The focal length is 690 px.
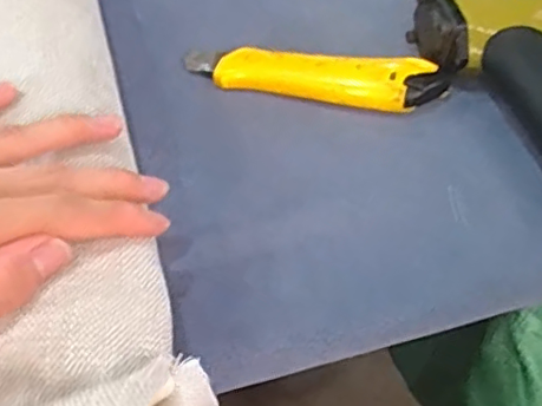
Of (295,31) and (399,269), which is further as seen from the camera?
(295,31)

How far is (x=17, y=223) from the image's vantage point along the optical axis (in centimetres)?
26.8

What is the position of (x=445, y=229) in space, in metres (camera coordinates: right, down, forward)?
(0.091, 0.014, 0.362)

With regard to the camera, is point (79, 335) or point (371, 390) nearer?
point (79, 335)

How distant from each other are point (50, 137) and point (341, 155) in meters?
0.16

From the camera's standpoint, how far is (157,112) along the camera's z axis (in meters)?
0.42

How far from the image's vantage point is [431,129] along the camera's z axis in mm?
399

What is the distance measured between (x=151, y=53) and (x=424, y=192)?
20.2cm

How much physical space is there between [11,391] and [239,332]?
0.11 metres

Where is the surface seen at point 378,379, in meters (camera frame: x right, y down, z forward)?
(0.172, 0.283, 1.110)

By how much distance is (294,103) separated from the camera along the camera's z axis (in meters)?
0.42

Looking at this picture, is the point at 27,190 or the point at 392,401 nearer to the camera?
the point at 27,190

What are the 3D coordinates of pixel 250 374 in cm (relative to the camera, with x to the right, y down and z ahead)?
(-1.0, 8.3, 33.2)

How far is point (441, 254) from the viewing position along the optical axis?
1.166 feet

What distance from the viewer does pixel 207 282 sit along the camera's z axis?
1.130 ft

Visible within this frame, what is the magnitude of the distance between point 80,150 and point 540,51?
258 millimetres

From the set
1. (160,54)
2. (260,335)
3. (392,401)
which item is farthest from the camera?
(392,401)

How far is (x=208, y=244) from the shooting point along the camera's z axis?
0.36 metres

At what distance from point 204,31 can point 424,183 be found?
19.1 cm

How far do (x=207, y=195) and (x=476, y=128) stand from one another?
16.0cm

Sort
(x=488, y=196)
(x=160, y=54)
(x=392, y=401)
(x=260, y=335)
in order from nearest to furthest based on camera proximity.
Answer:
1. (x=260, y=335)
2. (x=488, y=196)
3. (x=160, y=54)
4. (x=392, y=401)

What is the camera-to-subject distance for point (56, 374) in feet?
0.87

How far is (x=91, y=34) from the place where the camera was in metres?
0.40
